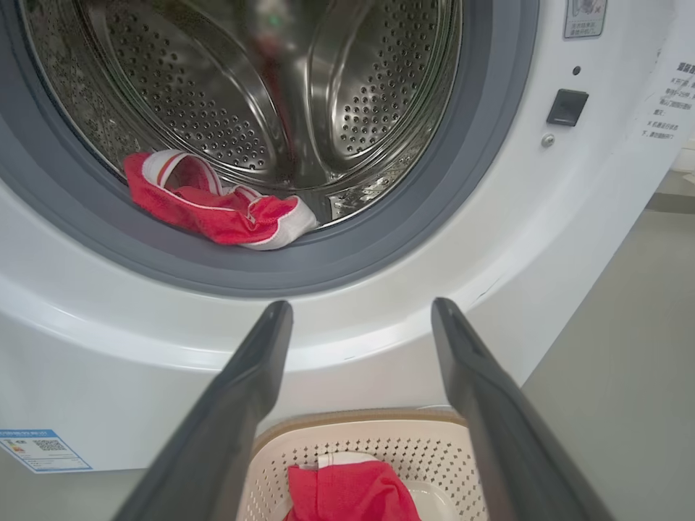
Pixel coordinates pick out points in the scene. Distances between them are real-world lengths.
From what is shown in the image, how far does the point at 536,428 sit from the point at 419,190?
24.3 centimetres

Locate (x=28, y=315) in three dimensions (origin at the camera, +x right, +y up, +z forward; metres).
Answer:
(-0.248, -0.043, 0.273)

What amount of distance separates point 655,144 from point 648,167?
18mm

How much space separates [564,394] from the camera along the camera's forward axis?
0.614 m

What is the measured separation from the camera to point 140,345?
1.035 feet

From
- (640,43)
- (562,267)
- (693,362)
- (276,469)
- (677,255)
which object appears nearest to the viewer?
(640,43)

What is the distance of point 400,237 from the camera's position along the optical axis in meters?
0.287

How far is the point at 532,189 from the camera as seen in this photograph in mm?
272

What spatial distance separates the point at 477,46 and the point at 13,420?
0.530 m

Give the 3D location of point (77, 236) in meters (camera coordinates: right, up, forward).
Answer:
(-0.193, 0.017, 0.256)

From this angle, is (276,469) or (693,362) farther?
(693,362)

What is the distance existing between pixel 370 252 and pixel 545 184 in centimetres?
14.7

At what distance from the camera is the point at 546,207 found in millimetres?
277

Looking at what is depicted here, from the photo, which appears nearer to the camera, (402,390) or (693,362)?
(402,390)

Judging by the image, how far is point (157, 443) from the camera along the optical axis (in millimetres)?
404

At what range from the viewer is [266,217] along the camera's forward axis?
33.2cm

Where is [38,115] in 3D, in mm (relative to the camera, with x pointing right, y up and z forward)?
(-213, 100, 247)

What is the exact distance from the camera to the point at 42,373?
30.9cm

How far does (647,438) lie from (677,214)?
47.34 inches

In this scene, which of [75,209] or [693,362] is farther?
[693,362]

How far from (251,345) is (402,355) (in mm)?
285

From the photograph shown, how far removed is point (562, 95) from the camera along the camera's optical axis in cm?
23.1

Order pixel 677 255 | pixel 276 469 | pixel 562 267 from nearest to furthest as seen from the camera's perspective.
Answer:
1. pixel 562 267
2. pixel 276 469
3. pixel 677 255
